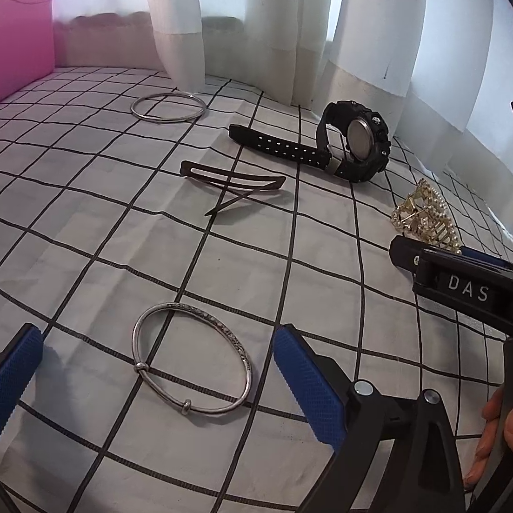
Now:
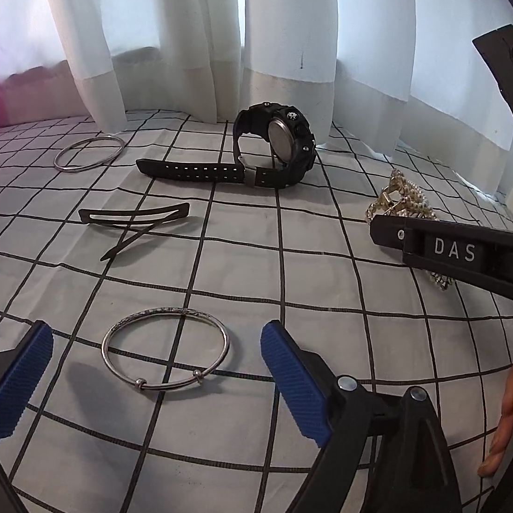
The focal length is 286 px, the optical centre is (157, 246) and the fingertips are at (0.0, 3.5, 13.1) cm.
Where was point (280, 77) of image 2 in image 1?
[364, 81]
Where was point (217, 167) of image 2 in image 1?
[306, 149]
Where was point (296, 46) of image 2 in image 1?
[385, 57]
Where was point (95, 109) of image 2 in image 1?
[175, 65]
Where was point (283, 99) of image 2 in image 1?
[365, 102]
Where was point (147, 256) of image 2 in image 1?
[246, 219]
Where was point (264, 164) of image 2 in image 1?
[341, 157]
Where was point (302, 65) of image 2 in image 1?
[386, 75]
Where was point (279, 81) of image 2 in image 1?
[362, 84]
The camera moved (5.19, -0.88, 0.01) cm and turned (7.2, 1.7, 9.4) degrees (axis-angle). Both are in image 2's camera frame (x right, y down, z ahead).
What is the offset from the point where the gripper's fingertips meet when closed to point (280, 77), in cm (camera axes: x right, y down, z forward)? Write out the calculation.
Match in image 1: (364, 81)
Lens distortion: too large to triangulate
Estimated depth ≈ 20.4 cm
Right of the camera ≈ 10.8 cm
Down from the camera ≈ -15.0 cm
Offset = (right, down, depth) - fingertips = (10.8, -15.0, 20.4) - (0.0, 3.5, 13.1) = (10.8, -18.5, 7.3) cm
Would the fingertips close on that exact spot? no
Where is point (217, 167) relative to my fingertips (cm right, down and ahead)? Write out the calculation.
Match in image 1: (306, 149)
Lens distortion: too large to triangulate
Estimated depth ≈ 19.9 cm
Right of the camera ≈ 4.3 cm
Down from the camera ≈ -5.7 cm
Offset = (right, down, depth) - fingertips = (4.3, -5.7, 19.9) - (0.0, 3.5, 13.1) = (4.3, -9.2, 6.8) cm
Would the fingertips close on that exact spot? no
